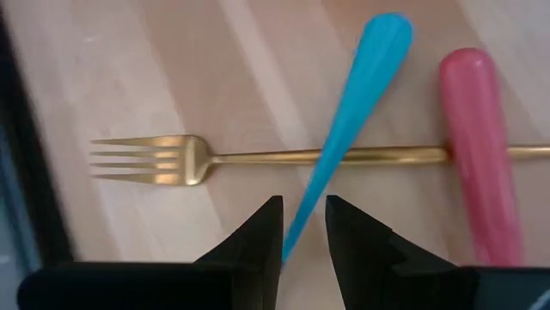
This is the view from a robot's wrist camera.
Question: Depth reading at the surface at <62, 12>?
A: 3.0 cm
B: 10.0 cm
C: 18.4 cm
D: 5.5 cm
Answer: C: 18.4 cm

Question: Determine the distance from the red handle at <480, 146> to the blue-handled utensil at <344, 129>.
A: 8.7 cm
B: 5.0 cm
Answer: B: 5.0 cm

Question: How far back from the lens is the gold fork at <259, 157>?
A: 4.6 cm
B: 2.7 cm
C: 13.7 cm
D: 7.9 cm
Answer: C: 13.7 cm

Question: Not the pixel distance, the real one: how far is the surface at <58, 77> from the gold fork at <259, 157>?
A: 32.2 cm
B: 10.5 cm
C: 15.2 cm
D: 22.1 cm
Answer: C: 15.2 cm

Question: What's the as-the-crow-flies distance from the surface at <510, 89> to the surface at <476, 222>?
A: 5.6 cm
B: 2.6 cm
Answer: A: 5.6 cm

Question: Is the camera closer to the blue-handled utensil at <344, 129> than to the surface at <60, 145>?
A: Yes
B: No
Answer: A: Yes

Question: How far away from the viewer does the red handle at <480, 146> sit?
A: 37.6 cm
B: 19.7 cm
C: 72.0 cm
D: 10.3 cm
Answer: D: 10.3 cm

